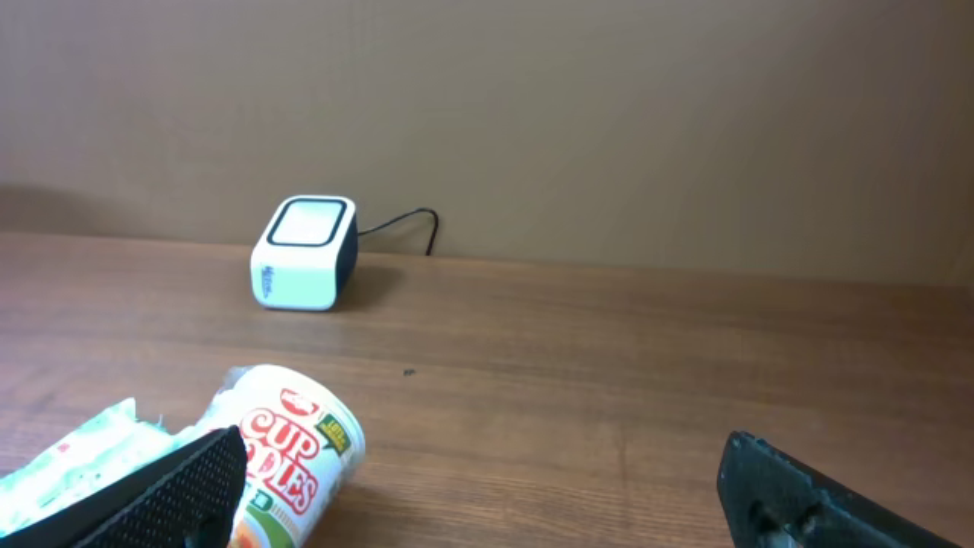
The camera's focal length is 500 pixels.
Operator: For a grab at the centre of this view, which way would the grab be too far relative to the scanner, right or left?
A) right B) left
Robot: A) right
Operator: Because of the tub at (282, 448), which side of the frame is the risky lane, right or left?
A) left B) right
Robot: A) left
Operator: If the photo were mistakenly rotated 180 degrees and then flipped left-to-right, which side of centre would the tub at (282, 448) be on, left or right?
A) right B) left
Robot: B) left
